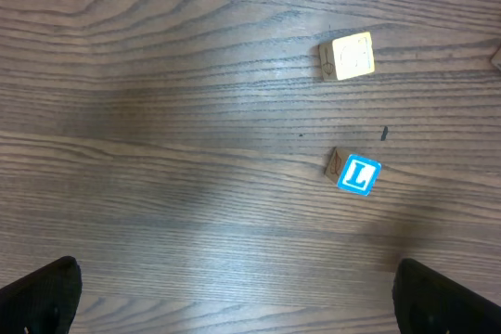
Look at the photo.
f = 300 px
### Teleop here, how wide is the block seen at x=346, y=54 so I can set the jaws in metres?
0.038 metres

